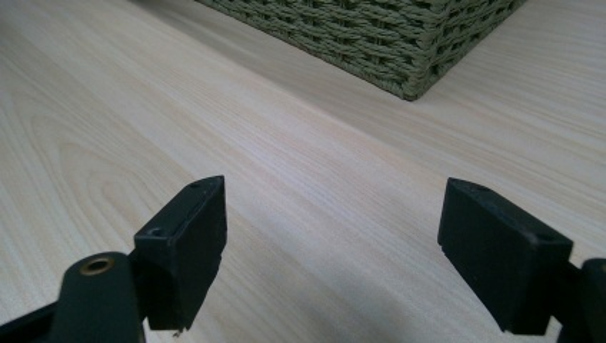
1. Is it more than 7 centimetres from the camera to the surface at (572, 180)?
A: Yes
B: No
A
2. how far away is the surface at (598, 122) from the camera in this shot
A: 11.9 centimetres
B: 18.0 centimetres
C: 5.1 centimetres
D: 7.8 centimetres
B
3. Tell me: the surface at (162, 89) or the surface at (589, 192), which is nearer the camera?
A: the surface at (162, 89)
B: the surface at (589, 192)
B
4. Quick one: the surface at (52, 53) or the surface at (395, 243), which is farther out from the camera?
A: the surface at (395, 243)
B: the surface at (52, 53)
B
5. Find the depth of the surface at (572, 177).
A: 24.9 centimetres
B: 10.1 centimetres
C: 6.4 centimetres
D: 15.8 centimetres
D
